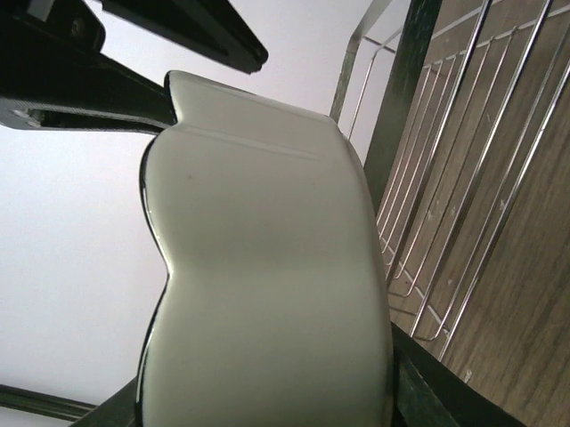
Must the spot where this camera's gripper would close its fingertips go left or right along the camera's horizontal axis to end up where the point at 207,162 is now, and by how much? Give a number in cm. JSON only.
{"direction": "left", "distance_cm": 1.7}

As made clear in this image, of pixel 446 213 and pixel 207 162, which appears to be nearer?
pixel 207 162

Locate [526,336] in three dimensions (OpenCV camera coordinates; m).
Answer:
(0.131, 0.066, 0.190)

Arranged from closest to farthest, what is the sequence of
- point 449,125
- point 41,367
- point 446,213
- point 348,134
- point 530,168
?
point 530,168
point 446,213
point 449,125
point 348,134
point 41,367

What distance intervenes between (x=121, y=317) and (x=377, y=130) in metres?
0.702

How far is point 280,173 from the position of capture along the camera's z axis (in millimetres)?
73

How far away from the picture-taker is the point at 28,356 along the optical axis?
724 millimetres

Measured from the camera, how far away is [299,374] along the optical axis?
2.48 inches

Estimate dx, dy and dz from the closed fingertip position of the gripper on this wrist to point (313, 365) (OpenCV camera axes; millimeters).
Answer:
(4, -7, -31)

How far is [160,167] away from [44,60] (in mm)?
45

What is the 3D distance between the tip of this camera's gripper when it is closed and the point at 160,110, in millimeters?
76

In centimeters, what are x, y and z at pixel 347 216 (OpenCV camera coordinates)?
(1.3, 0.0, 7.4)

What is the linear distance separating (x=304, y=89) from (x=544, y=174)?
451 millimetres

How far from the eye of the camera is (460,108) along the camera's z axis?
1.113 ft

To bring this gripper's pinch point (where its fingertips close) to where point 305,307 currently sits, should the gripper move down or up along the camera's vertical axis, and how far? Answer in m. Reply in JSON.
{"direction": "up", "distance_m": 0.017}

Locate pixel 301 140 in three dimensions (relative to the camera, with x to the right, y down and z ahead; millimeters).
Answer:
(3, -18, 81)

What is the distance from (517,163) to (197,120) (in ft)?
0.777

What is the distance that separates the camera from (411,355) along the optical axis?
0.230 feet

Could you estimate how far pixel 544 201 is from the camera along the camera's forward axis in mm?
201

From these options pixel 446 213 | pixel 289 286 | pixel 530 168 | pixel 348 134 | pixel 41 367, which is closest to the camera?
pixel 289 286

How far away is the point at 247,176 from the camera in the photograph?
70 mm

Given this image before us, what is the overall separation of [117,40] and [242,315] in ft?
2.133

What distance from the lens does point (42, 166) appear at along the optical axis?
0.618 metres

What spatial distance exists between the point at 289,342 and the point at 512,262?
0.207 meters

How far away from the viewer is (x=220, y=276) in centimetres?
6.4

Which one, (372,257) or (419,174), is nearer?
(372,257)

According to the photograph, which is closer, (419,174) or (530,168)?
(530,168)
